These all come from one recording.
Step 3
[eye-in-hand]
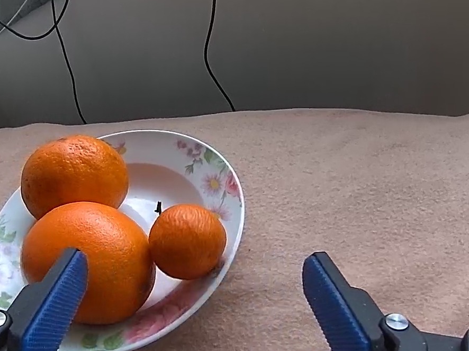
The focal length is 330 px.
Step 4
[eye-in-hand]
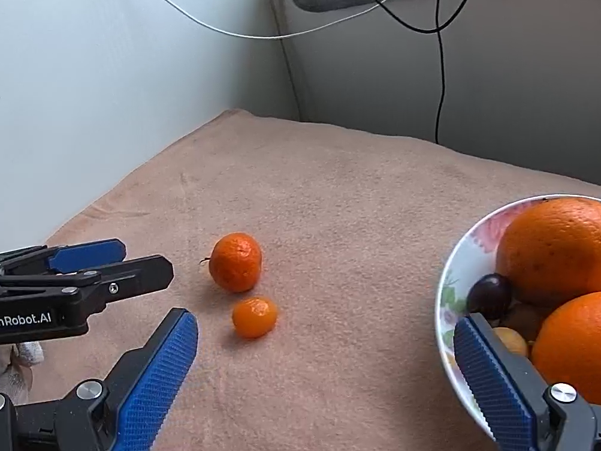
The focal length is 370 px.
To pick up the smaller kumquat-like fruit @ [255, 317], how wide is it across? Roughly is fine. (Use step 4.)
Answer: About 28 mm.
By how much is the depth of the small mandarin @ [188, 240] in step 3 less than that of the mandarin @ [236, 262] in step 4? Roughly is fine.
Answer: 89 mm.
